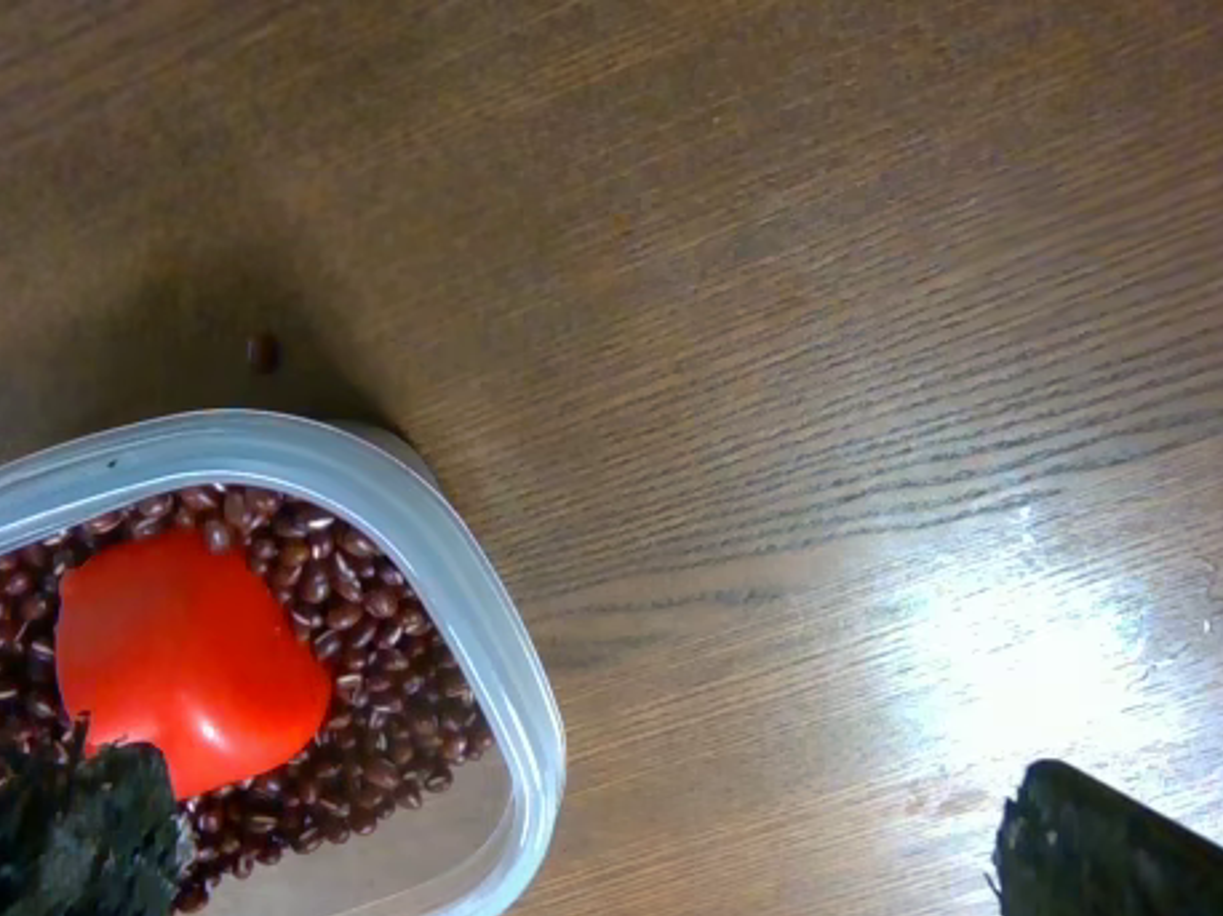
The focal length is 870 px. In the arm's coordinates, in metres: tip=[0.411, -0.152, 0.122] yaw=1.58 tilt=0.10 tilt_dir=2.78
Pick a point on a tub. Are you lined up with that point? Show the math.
Tub: pixel (490, 628)
Where the gripper would land: (585, 450)
Error right in the image ≈ -0.018 m
Error up in the image ≈ -0.011 m
Image right, in the arm's axes = (cos(yaw), sin(yaw)) = (cos(1.58), sin(1.58)) = (-0.009, 1.000)
Image up, in the arm's axes = (-sin(yaw), cos(yaw)) = (-1.000, -0.009)
Move = error right * image right + error up * image up = -0.018 * (-0.009, 1.000) + (-0.011) * (-1.000, -0.009) = (0.011, -0.018) m
New position = tip + move = (0.411, -0.152) + (0.011, -0.018) = (0.422, -0.170) m
Distance to move = sqrt(0.011^2 + (-0.018)^2) = 0.021 m
Lined up (within 0.02 m)? 0.021 >= 0.02, so no
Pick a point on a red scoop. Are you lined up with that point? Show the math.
Red scoop: pixel (185, 655)
Where the gripper would land: (585, 450)
Error right in the image ≈ -0.079 m
Error up in the image ≈ -0.024 m
Image right, in the arm's axes = (cos(yaw), sin(yaw)) = (cos(1.58), sin(1.58)) = (-0.009, 1.000)
Image up, in the arm's axes = (-sin(yaw), cos(yaw)) = (-1.000, -0.009)
Move = error right * image right + error up * image up = -0.079 * (-0.009, 1.000) + (-0.024) * (-1.000, -0.009) = (0.025, -0.079) m
New position = tip + move = (0.411, -0.152) + (0.025, -0.079) = (0.436, -0.231) m
Distance to move = sqrt(0.025^2 + (-0.079)^2) = 0.083 m
Lined up (within 0.02 m)? 0.083 >= 0.02, so no
